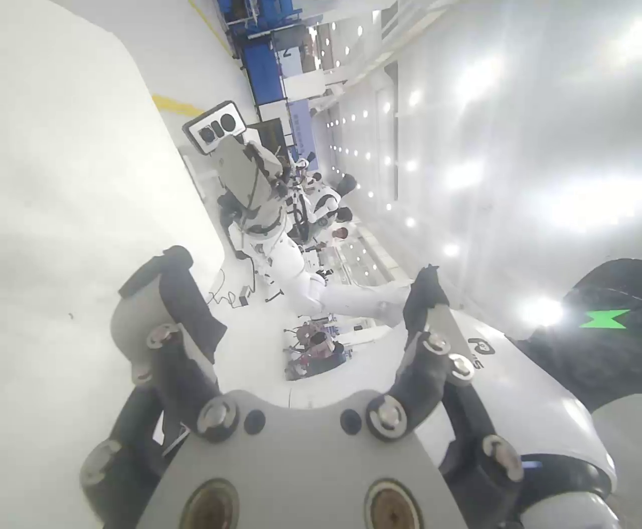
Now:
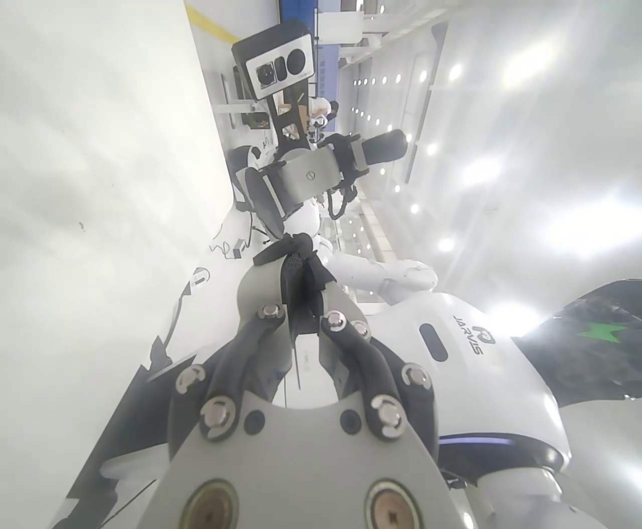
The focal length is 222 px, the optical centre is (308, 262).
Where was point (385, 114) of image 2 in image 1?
[361, 145]
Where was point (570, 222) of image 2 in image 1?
[567, 205]
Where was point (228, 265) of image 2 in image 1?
[237, 314]
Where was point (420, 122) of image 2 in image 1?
[395, 146]
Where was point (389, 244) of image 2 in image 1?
[394, 261]
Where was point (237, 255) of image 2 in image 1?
[244, 302]
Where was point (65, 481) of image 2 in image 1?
out of view
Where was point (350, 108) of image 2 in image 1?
[328, 147]
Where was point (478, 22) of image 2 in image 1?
[424, 56]
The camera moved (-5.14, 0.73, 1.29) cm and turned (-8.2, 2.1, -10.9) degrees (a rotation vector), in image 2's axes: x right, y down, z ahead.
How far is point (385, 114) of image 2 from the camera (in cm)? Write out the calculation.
In image 1: (361, 145)
Lens distortion: small
Corrected for the turn = (361, 145) rotated by (8.2, -2.1, 10.9) degrees = (383, 115)
Parallax in x = 383 - 385 = -2 px, too small to triangulate
Depth ~ 633.3 cm
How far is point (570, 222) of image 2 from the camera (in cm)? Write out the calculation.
In image 1: (567, 205)
Lens distortion: small
Corrected for the turn = (567, 205) rotated by (8.2, -2.1, 10.9) degrees = (565, 223)
Parallax in x = 565 - 570 = -5 px, too small to triangulate
Depth ~ 305.6 cm
